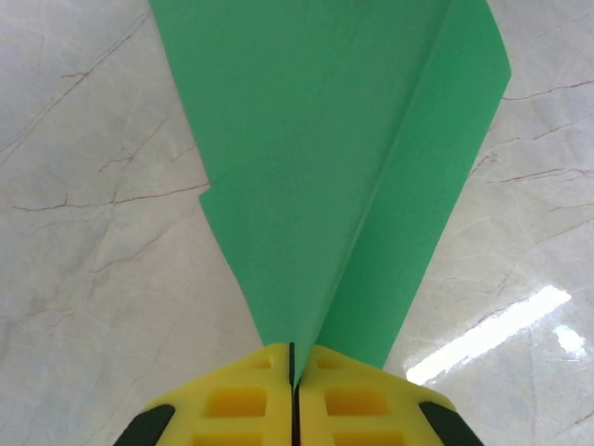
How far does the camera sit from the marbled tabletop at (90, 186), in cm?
11.0

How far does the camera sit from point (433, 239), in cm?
10.6

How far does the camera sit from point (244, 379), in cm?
7.1

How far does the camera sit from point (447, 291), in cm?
10.7

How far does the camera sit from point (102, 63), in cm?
11.1

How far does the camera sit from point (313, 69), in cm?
10.8

